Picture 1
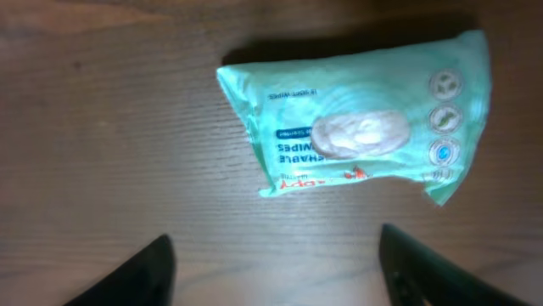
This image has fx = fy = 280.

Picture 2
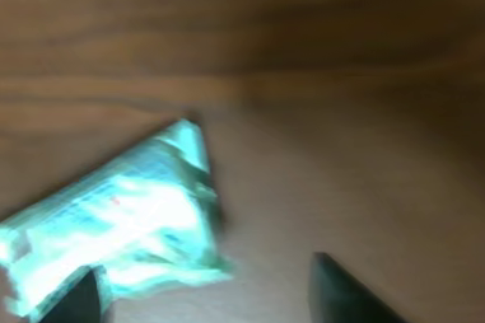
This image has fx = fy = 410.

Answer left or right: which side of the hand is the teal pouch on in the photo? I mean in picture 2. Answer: Left
